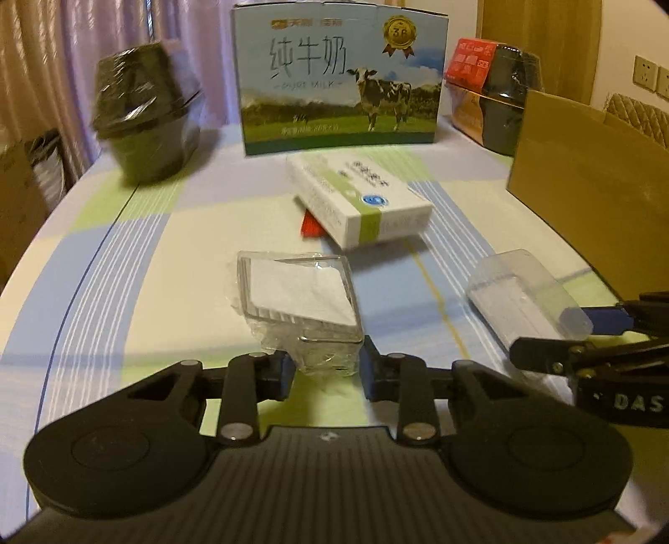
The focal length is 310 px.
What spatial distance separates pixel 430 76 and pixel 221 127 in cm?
35.2

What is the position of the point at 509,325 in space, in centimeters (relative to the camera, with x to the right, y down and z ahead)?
(11.0, 3.6, 16.6)

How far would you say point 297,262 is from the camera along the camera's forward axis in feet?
0.547

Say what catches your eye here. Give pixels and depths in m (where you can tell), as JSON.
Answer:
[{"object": "blue milk carton", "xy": [339, 80], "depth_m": 0.334}, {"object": "checked tablecloth", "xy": [126, 251], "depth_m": 0.241}, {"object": "clear film-wrapped case", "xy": [299, 295]}]

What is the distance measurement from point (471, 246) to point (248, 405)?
0.766 ft

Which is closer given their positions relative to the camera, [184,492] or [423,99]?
[184,492]

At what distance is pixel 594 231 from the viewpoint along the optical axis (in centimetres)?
21.4

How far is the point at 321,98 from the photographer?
347 mm

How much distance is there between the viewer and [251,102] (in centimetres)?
33.0

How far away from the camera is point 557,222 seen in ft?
0.855

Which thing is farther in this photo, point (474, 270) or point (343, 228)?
point (474, 270)

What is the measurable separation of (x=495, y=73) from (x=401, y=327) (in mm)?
402

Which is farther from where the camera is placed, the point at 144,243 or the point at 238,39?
the point at 238,39

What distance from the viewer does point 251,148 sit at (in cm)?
37.1

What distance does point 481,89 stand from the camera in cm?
36.8

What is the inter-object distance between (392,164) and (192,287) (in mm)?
271

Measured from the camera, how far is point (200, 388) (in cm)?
8.9

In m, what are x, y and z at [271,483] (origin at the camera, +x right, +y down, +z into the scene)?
(-0.010, 0.039, 0.046)
